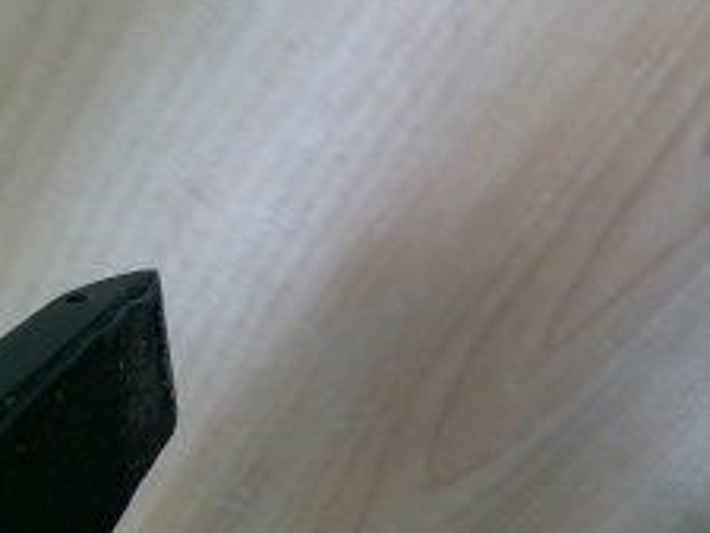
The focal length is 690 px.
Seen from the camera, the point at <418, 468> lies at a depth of 6 inches.
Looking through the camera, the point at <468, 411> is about 6 inches away.
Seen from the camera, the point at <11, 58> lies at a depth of 6 inches.
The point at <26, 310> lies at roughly 6 inches from the camera.
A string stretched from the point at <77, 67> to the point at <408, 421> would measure 4 inches.
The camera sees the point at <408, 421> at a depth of 6 inches.
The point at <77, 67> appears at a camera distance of 6 inches.
